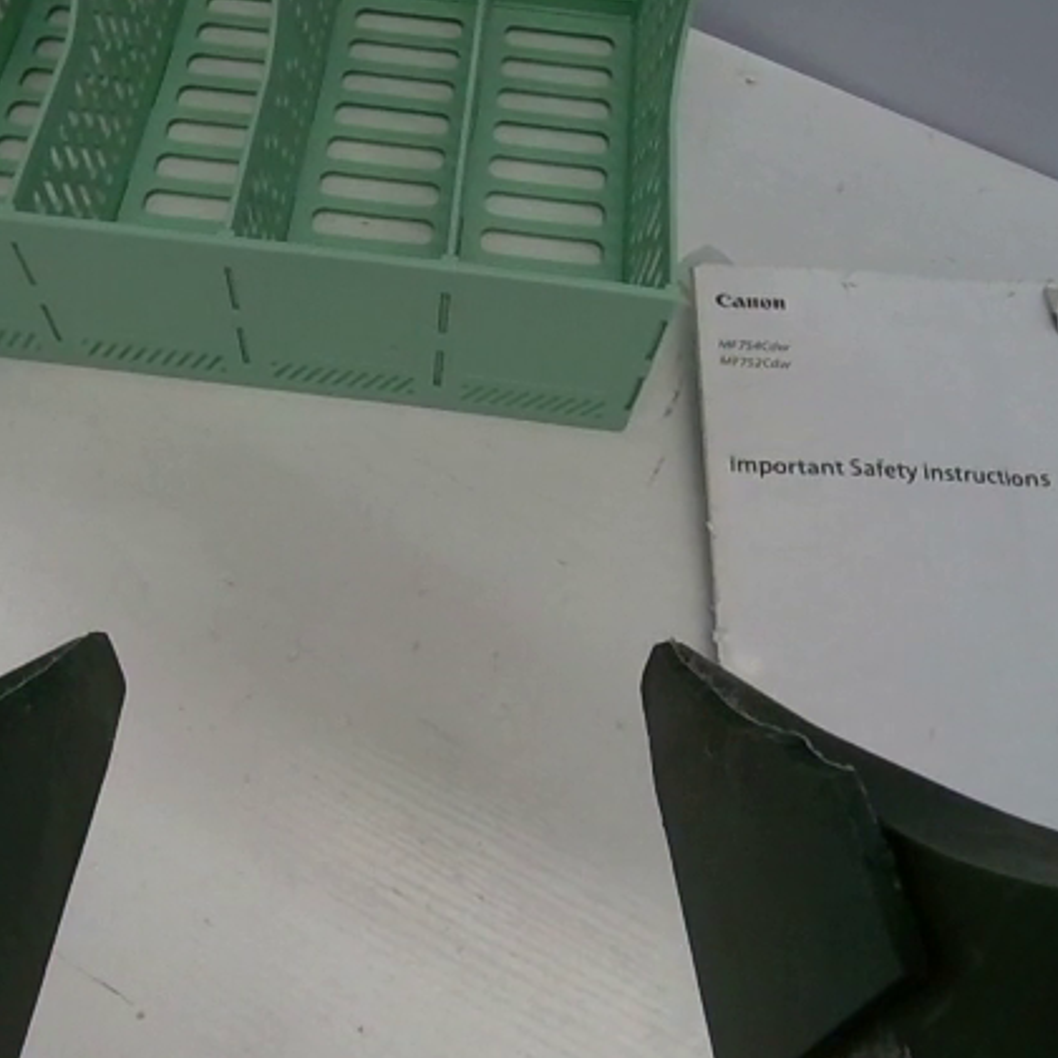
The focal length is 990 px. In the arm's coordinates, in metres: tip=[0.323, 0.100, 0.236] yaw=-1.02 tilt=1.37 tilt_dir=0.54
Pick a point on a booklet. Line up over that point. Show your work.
Booklet: pixel (950, 545)
Going straight down, the gripper lands at: (376, 892)
Offset right in the image ≈ 0.223 m
Offset up in the image ≈ 0.130 m
Image right, in the arm's axes = (cos(yaw), sin(yaw)) = (cos(-1.02), sin(-1.02)) = (0.523, -0.852)
Image up, in the arm's axes = (-sin(yaw), cos(yaw)) = (0.852, 0.523)
Move = offset right · image right + offset up · image up = 0.223 · (0.523, -0.852) + 0.130 · (0.852, 0.523) = (0.227, -0.122) m
New position = tip + move = (0.323, 0.100) + (0.227, -0.122) = (0.550, -0.022) m
Distance to move = √(0.227² + (-0.122)²) = 0.258 m
Lined up to begin with (within 0.02 m)? 0.258 ≥ 0.02, so no
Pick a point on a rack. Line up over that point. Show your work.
Rack: pixel (273, 164)
Going straight down, the gripper lands at: (376, 892)
Offset right in the image ≈ -0.053 m
Offset up in the image ≈ 0.296 m
Image right, in the arm's axes = (cos(yaw), sin(yaw)) = (cos(-1.02), sin(-1.02)) = (0.523, -0.852)
Image up, in the arm's axes = (-sin(yaw), cos(yaw)) = (0.852, 0.523)
Move = offset right · image right + offset up · image up = -0.053 · (0.523, -0.852) + 0.296 · (0.852, 0.523) = (0.224, 0.200) m
New position = tip + move = (0.323, 0.100) + (0.224, 0.200) = (0.547, 0.300) m
Distance to move = √(0.224² + 0.200²) = 0.300 m
Lined up to begin with (within 0.02 m)? 0.300 ≥ 0.02, so no
